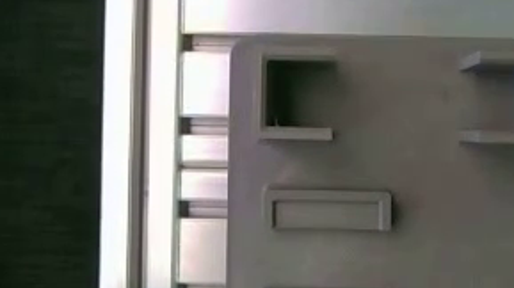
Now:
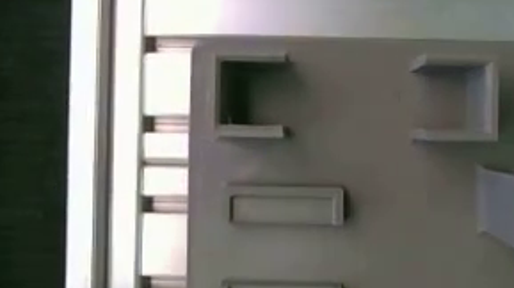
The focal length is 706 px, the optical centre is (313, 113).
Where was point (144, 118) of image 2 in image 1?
[181, 119]
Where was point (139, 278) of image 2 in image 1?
[176, 285]
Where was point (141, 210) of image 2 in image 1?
[178, 215]
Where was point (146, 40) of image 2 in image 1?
[183, 38]
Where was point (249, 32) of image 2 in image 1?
[291, 31]
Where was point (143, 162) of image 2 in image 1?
[180, 165]
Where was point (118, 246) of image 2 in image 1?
[153, 252]
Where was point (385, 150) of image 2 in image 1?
[431, 152]
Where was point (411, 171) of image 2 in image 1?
[459, 174]
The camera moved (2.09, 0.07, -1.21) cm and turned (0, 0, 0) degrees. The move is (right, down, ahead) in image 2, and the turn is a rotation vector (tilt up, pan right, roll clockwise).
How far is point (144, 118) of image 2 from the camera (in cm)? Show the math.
In image 1: (181, 119)
Lens distortion: small
With the camera's turn undone = (181, 119) rotated by (0, 0, 0) degrees = (181, 119)
Parallax in x = 181 - 144 = 37 px
Pixels from centre = 181 - 313 = -132 px
Depth = (focal length * move right - pixels from centre * move ahead) / parallax = (706 * 2.09 - (-132) * (-1.21)) / 37 = (1475.54 - 159.72) / 37 = 1315.82 / 37 = 35.6 cm
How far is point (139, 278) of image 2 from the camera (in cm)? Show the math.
In image 1: (176, 285)
Lens distortion: small
With the camera's turn undone = (176, 285) rotated by (0, 0, 0) degrees = (176, 285)
Parallax in x = 176 - 139 = 37 px
Pixels from centre = 176 - 313 = -137 px
Depth = (focal length * move right - pixels from centre * move ahead) / parallax = (706 * 2.09 - (-137) * (-1.21)) / 37 = (1475.54 - 165.77) / 37 = 1309.77 / 37 = 35.4 cm
